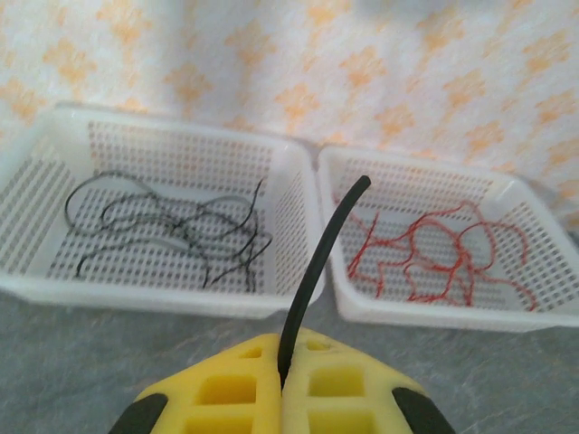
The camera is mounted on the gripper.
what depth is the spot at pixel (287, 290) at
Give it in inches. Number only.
16.2
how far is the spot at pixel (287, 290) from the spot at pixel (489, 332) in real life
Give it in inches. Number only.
11.7
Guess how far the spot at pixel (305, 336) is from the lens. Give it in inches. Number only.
3.4
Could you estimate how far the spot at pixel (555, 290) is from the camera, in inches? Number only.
18.6
